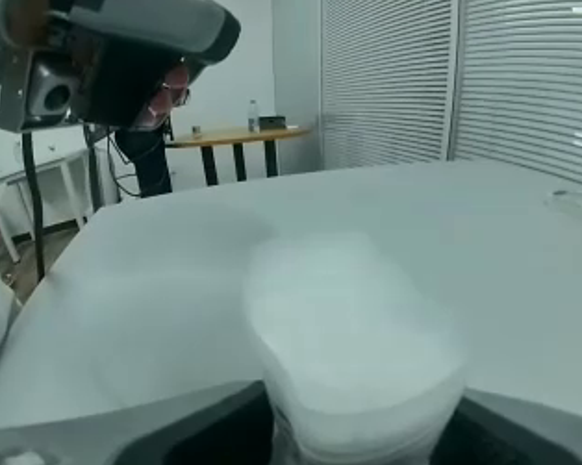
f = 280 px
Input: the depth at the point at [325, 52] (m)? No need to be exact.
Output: 1.65 m
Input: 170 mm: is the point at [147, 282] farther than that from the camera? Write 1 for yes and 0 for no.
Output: 1
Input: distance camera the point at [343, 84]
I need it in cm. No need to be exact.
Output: 153 cm
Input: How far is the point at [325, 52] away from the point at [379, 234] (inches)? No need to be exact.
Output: 71 in
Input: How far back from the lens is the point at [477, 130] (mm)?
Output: 798 mm
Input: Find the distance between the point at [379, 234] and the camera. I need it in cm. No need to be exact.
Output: 28 cm
